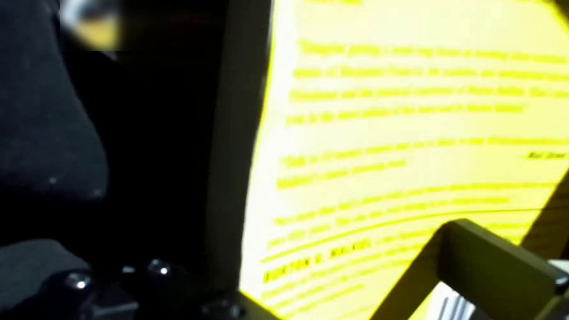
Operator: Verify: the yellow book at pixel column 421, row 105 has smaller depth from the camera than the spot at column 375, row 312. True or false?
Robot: True
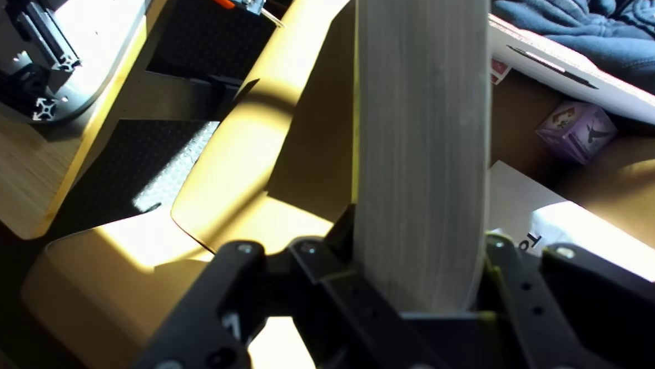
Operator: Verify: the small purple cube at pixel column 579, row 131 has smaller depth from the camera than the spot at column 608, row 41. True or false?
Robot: False
